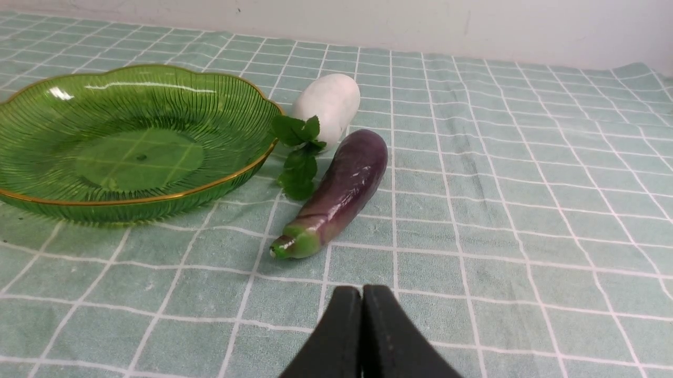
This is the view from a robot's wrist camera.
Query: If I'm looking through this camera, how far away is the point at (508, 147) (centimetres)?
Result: 49.7 cm
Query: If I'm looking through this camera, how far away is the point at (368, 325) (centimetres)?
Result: 9.6 cm
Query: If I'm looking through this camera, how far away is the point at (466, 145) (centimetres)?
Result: 49.4 cm
